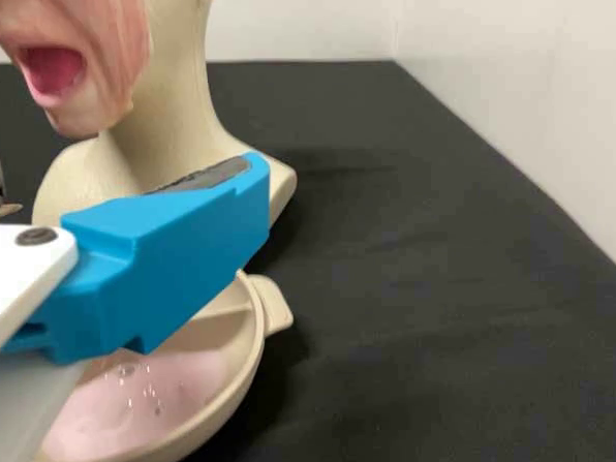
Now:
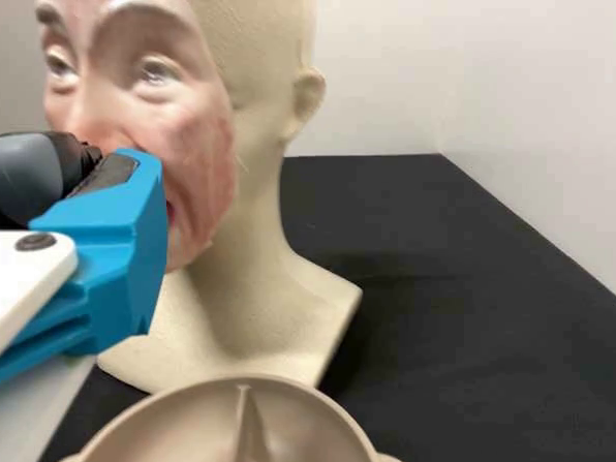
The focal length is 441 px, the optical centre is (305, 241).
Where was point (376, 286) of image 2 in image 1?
[316, 179]
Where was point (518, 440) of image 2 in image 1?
[424, 291]
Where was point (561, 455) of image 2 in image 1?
[459, 300]
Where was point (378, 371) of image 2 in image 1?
[309, 244]
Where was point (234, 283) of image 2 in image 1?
[162, 153]
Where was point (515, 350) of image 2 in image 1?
[434, 225]
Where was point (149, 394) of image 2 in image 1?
hidden
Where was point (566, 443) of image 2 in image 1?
[465, 292]
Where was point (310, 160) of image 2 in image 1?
[260, 65]
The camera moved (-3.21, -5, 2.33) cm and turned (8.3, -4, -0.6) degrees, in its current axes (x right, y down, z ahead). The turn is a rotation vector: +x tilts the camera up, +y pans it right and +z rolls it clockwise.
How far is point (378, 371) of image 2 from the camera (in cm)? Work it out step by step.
Same point in image 1: (309, 244)
Lens distortion: small
Without the rotation = (309, 244) rotated by (-8.3, 4, 0.6) degrees = (340, 309)
Parallax in y = 309 - 371 = -62 px
Pixels from centre = 309 - 241 = 68 px
Depth = (focal length * move down - pixels from centre * move ahead) / parallax = (441 * (-5) - 68 * 2.33) / (-62) = (-2205 - 158.44) / (-62) = -2363.44 / (-62) = 38.1 cm
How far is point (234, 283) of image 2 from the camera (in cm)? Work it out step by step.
Same point in image 1: (162, 153)
Lens distortion: small
Without the rotation = (162, 153) rotated by (-8.3, 4, 0.6) degrees = (198, 218)
Parallax in y = 218 - 283 = -65 px
Pixels from centre = 218 - 241 = -23 px
Depth = (focal length * move down - pixels from centre * move ahead) / parallax = (441 * (-5) - (-23) * 2.33) / (-65) = (-2205 - (-53.59)) / (-65) = -2151.41 / (-65) = 33.1 cm
